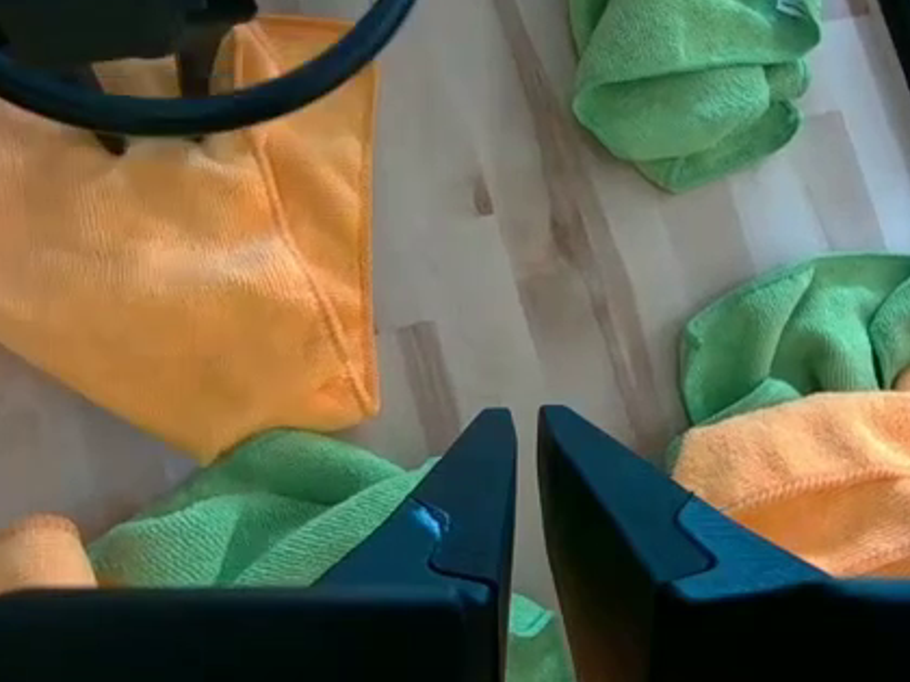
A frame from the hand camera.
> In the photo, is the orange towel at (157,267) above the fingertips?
Yes.
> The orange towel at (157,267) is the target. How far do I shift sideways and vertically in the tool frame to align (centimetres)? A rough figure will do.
Go 14 centimetres left and 2 centimetres down.
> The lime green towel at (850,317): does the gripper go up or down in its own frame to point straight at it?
Go down.
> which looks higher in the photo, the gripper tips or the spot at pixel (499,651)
In the photo, the gripper tips appear higher than the spot at pixel (499,651).
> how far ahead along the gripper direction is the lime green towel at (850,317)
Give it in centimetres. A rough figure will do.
About 25 centimetres, forward only.
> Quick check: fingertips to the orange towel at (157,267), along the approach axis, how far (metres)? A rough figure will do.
0.18 metres ahead.
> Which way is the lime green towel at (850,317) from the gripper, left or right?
Right!
